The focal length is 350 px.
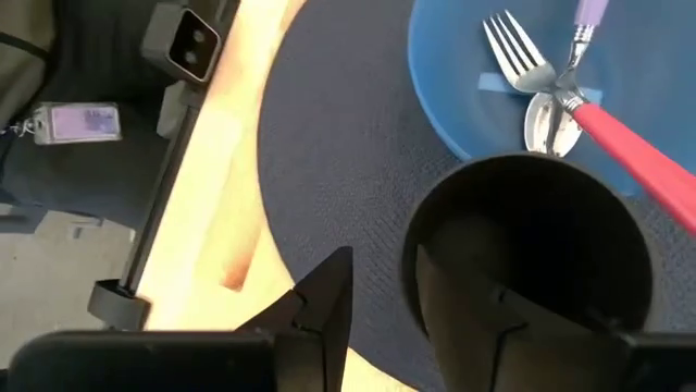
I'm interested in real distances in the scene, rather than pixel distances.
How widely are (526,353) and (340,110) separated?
0.236 m

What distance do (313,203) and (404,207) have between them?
2.63 inches

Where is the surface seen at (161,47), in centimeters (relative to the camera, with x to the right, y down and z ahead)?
(-13.6, -10.9, 25.2)

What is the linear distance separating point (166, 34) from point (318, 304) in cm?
26.4

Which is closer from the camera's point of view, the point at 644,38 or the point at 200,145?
the point at 644,38

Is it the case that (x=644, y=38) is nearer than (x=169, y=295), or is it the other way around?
(x=644, y=38)

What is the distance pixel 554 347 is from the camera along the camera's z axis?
0.149ft

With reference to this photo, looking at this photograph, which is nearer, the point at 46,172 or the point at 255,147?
the point at 255,147

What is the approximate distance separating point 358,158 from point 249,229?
101 millimetres

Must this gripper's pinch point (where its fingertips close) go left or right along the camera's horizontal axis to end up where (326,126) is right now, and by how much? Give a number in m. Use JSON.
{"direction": "left", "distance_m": 0.028}

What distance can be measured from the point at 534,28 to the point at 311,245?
21.9 cm

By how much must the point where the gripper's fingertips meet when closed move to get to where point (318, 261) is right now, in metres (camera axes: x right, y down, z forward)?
(-0.034, 0.028, 0.147)

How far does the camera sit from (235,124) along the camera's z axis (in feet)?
0.948

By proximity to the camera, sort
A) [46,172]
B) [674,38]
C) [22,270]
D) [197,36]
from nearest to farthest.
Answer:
[674,38]
[197,36]
[46,172]
[22,270]

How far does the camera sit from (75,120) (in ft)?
1.892

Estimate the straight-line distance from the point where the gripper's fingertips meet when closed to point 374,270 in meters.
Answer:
0.141

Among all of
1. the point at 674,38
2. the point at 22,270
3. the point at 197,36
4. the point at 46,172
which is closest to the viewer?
the point at 674,38

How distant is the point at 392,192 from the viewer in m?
0.251

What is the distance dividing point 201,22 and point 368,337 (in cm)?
26.7

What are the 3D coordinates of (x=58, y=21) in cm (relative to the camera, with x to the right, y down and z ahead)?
(-46.0, -27.8, 54.8)

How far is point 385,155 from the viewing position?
0.255 m

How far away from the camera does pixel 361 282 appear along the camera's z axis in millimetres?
247

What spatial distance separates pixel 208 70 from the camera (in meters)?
0.291

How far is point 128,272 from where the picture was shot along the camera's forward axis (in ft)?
0.968

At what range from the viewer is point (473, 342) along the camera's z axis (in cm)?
6.8

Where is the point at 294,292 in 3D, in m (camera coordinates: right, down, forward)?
(-0.012, 0.020, 0.073)

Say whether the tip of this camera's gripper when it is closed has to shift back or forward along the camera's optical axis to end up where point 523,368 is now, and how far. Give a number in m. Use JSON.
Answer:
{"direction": "back", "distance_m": 0.057}
